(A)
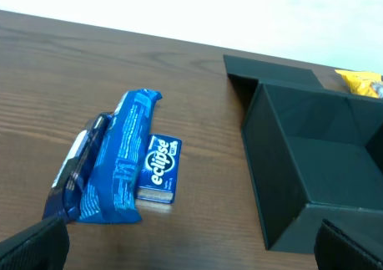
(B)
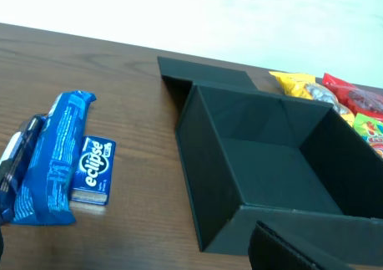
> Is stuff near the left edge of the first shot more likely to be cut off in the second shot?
Yes.
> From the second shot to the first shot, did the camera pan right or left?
Left.
